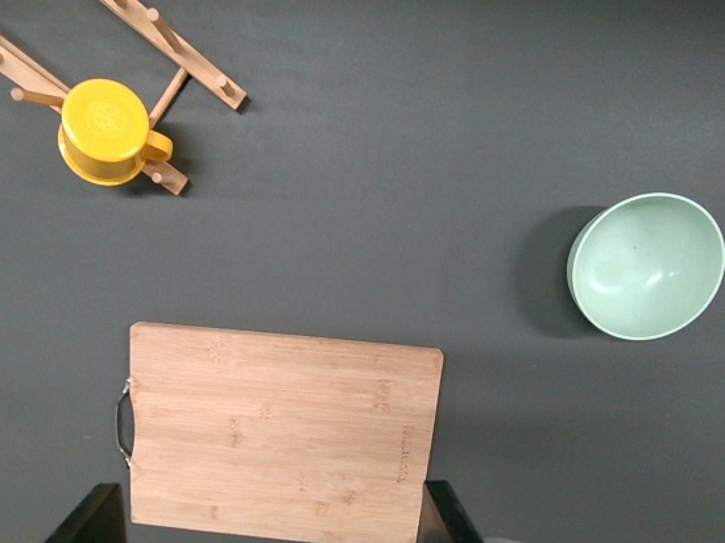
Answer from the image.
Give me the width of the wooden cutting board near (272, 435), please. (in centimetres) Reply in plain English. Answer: The wooden cutting board near (272, 435) has a width of 32.2 cm.
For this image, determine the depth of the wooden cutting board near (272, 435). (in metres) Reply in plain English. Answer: The distance from the camera to the wooden cutting board near (272, 435) is 0.556 m.
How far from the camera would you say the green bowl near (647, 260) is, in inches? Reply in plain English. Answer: The green bowl near (647, 260) lies at roughly 19.6 in from the camera.
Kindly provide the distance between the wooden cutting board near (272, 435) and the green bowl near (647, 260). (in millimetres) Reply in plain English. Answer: The 3D distance between the wooden cutting board near (272, 435) and the green bowl near (647, 260) comes to 420 mm.
